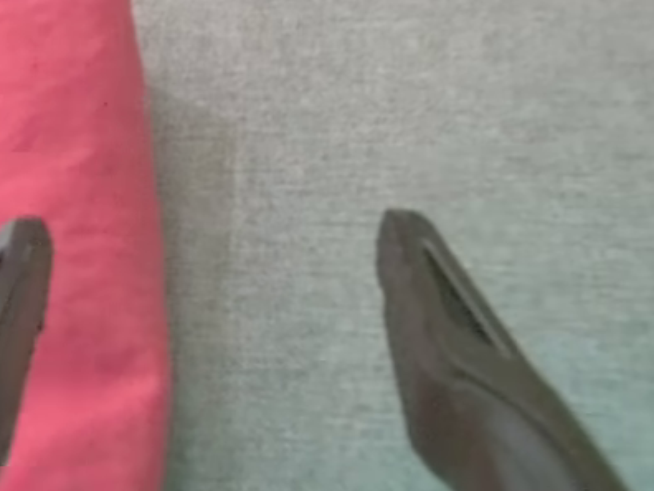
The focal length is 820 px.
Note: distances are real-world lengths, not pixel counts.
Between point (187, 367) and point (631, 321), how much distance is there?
0.242ft

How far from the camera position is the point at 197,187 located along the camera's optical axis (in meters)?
0.164

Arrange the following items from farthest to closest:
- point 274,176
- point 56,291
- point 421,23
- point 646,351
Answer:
point 421,23 > point 274,176 > point 646,351 > point 56,291

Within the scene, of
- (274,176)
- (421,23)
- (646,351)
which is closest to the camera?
(646,351)

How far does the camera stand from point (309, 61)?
0.180 metres

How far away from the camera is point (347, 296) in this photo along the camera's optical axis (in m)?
0.147

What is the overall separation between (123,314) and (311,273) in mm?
41

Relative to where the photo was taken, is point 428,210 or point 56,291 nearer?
point 56,291

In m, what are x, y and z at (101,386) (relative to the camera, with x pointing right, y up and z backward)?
(-0.033, -0.020, -0.117)

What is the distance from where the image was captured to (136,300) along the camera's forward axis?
0.123 m

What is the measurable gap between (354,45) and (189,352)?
80mm

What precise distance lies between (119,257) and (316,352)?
39 millimetres

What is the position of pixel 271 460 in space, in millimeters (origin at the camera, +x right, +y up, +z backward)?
(-9, -34, -134)

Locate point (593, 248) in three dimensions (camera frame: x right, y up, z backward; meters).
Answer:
(0.045, 0.000, -0.150)

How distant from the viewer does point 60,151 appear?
0.124m

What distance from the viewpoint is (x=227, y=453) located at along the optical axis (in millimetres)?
135

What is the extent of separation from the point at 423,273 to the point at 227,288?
0.059m

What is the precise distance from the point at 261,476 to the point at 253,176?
0.060 meters

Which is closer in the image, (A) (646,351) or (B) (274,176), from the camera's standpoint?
(A) (646,351)

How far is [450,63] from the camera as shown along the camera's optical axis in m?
0.177

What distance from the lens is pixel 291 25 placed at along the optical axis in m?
0.188

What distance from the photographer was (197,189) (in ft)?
0.535

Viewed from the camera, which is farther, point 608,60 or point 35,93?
point 608,60
